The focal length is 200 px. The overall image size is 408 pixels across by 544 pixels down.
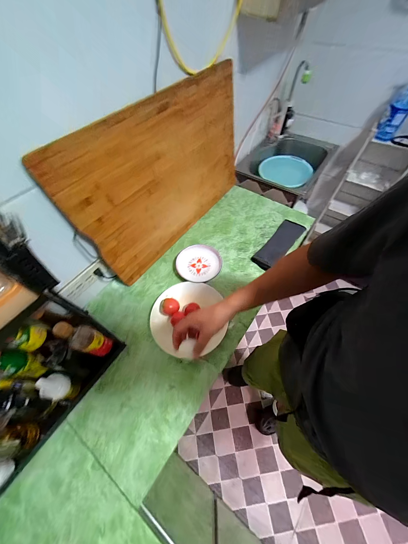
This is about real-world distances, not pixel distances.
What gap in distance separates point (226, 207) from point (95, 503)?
1.117 meters

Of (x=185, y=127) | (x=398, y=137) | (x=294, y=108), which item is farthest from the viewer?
(x=294, y=108)

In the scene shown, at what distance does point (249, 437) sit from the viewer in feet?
3.757

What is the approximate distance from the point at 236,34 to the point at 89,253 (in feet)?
3.319

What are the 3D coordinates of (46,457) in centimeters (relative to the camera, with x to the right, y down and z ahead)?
(-42.5, 50.3, 53.8)

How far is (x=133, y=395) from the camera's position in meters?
0.608

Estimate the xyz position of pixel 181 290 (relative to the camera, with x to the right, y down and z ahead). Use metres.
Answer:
(-0.083, 0.070, 0.749)

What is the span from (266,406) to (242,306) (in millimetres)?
1104

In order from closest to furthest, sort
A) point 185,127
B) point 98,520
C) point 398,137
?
point 98,520 → point 185,127 → point 398,137

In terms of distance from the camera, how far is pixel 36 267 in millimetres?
433

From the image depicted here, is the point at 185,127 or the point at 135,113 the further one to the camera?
the point at 185,127

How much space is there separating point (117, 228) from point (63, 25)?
0.630 m

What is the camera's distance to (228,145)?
2.975ft

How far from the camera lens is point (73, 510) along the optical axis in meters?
0.488

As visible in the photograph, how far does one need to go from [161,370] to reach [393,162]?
1.627 m

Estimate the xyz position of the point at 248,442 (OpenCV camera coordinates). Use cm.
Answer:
(25.1, 97.3, 113.4)

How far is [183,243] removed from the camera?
2.936ft

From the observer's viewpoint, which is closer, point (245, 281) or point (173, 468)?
point (245, 281)

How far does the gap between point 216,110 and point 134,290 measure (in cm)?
77.7

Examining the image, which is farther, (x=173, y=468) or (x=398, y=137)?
(x=398, y=137)

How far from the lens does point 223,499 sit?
99.6cm

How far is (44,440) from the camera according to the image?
0.560 meters

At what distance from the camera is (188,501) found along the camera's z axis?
73.9cm
